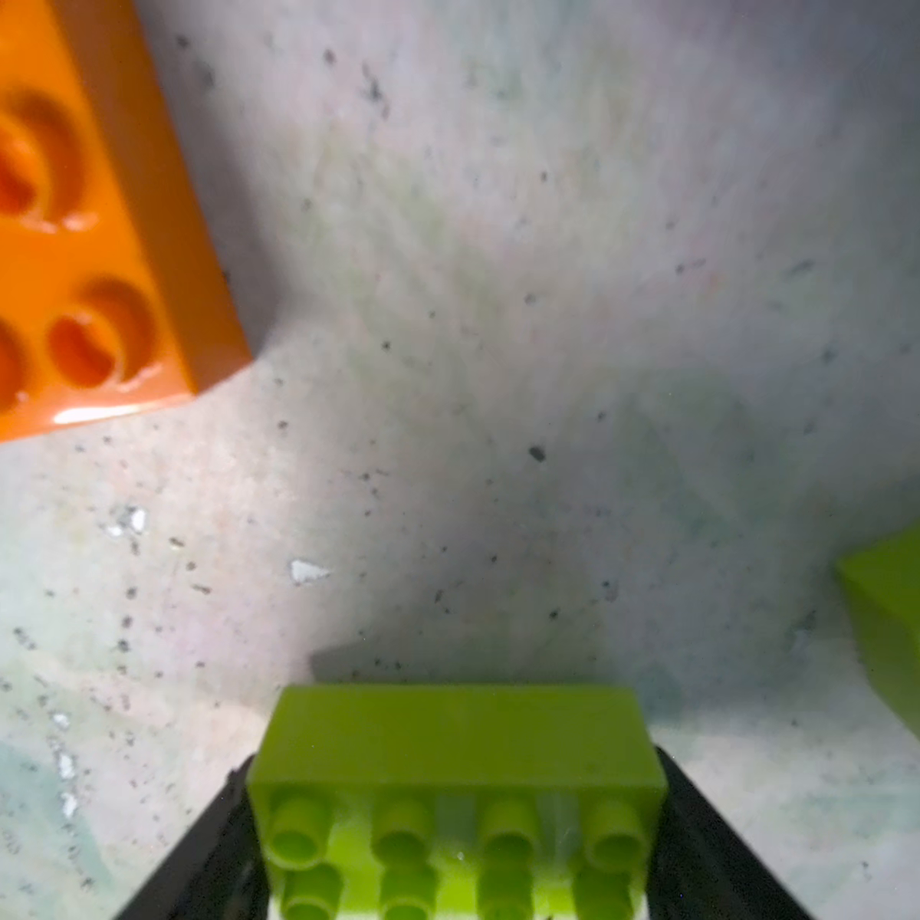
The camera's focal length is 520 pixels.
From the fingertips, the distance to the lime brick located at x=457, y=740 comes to 1.7 centimetres.
